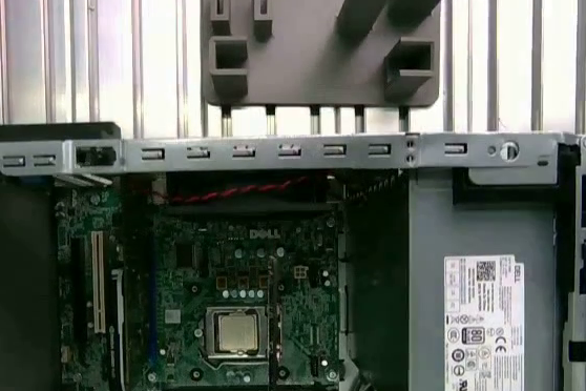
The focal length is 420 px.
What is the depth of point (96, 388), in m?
0.365
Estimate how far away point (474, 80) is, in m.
0.367
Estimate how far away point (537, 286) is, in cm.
21.8
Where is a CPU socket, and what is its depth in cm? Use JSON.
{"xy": [236, 330], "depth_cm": 35.8}
